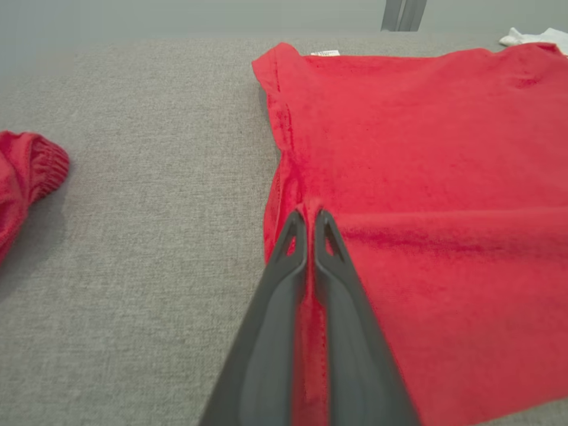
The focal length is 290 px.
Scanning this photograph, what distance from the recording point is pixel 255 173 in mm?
175

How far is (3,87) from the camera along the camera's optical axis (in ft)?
0.855

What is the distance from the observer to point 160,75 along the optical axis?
246 mm

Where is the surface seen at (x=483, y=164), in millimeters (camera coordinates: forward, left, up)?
(170, -123, 30)

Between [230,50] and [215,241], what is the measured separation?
204mm

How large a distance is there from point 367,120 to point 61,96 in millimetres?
246

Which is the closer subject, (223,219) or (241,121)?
(223,219)

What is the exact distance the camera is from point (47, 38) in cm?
56.8

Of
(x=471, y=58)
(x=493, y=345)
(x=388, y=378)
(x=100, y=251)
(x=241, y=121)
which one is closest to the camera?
(x=388, y=378)

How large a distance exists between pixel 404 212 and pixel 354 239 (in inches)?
1.21

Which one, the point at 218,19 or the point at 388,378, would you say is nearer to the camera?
the point at 388,378

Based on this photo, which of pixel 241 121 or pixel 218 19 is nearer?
pixel 241 121

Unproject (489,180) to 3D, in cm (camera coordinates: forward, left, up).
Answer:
(16.3, -12.2, 2.0)

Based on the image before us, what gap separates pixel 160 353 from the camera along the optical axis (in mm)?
127

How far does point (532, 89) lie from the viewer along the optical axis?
8.22 inches

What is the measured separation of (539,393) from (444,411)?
42mm

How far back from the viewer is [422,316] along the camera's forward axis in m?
0.124

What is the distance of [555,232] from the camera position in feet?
0.438

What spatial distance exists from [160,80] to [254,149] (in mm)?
121

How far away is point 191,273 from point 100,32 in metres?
0.650

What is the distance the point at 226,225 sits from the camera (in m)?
0.157

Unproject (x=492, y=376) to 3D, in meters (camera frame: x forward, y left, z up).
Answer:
(0.113, -0.085, -0.067)

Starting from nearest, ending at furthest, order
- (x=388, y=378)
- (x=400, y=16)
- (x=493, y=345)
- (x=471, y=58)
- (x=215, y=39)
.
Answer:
(x=388, y=378), (x=493, y=345), (x=471, y=58), (x=215, y=39), (x=400, y=16)
